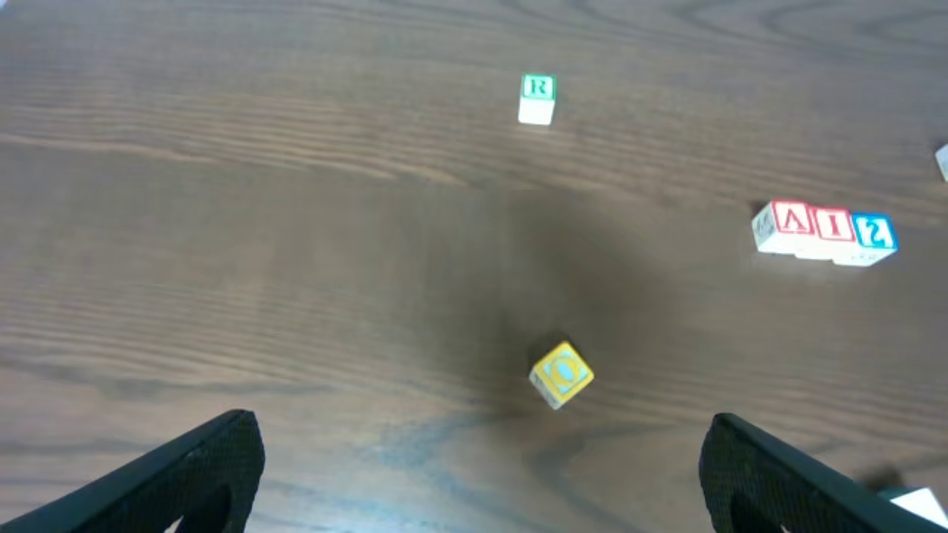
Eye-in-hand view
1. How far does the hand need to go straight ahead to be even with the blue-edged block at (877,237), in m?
0.26 meters or so.
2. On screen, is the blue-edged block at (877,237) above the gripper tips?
Yes.
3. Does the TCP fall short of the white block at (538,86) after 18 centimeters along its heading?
Yes
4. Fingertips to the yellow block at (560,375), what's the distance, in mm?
Roughly 229 millimeters.
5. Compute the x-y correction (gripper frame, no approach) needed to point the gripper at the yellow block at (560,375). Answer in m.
The sideways and vertical offset from the gripper's axis to the yellow block at (560,375) is 0.05 meters to the right and 0.13 meters down.
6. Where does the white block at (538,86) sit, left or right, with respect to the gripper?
Should be right.
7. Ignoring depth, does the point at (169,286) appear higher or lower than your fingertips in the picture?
In the picture, the point at (169,286) appears higher than the fingertips.
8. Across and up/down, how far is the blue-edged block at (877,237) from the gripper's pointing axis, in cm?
It's 30 centimeters to the right and 7 centimeters down in the gripper's frame.
